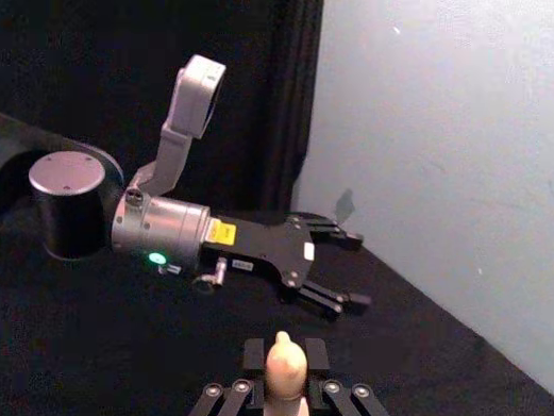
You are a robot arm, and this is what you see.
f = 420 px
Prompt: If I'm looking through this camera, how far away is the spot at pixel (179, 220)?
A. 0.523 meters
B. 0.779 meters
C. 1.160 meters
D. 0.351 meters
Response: D

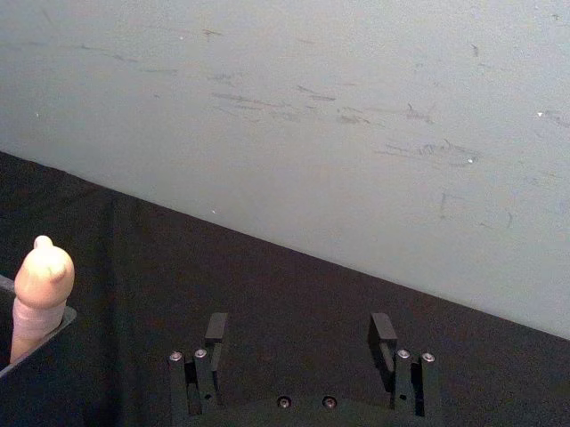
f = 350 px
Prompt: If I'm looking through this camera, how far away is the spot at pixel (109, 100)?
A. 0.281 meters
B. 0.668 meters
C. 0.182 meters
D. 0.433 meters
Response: D

